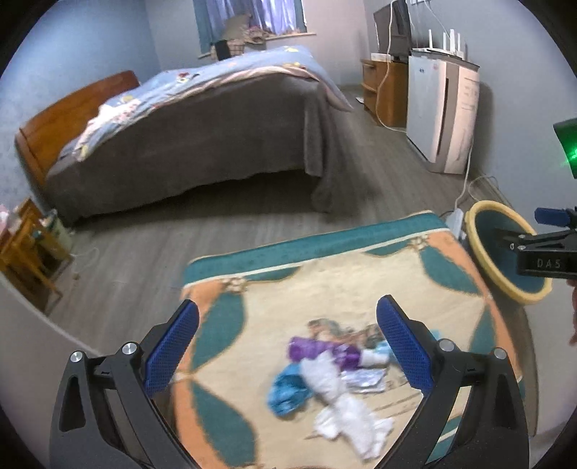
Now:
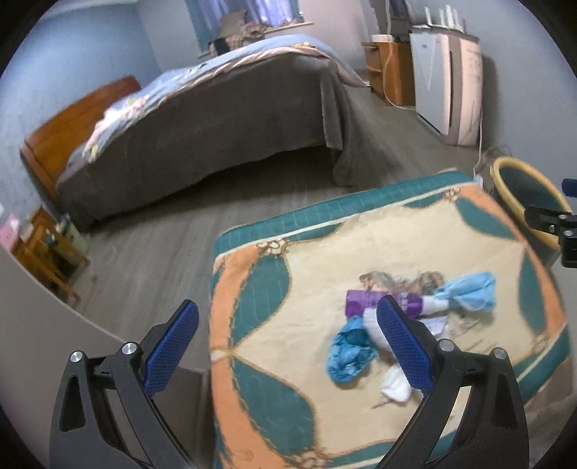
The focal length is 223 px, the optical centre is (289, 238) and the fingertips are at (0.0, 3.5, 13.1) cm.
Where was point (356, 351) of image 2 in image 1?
[292, 392]
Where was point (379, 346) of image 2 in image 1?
[314, 390]
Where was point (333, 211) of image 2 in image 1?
[294, 254]
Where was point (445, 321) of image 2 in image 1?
[384, 373]
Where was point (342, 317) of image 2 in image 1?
[285, 359]
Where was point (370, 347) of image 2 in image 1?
[306, 389]
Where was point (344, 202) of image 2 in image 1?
[307, 245]
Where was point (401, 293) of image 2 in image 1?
[343, 345]
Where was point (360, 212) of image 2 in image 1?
[320, 257]
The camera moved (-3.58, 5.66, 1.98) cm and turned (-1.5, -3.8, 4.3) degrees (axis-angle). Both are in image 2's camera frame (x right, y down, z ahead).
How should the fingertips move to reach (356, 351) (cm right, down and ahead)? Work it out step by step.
In image 1: (292, 392)
Lens distortion: too large to triangulate
Estimated depth: about 18.9 cm
Right of the camera: about 6.5 cm
Down from the camera: about 11.0 cm
From the fingertips = (right, down, depth) - fingertips = (6.5, 11.0, 18.9) - (0.0, 3.5, 13.1) = (6.5, 7.5, 5.8) cm
Between the fingers? no
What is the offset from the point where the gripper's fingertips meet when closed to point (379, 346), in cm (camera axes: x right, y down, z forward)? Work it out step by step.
In image 1: (314, 390)
Lens distortion: too large to triangulate
Estimated depth: about 19.8 cm
Right of the camera: about 9.4 cm
Down from the camera: about 11.3 cm
From the fingertips = (right, down, depth) - fingertips = (9.4, 11.3, 19.8) - (0.0, 3.5, 13.1) = (9.4, 7.8, 6.7) cm
Between the fingers? no
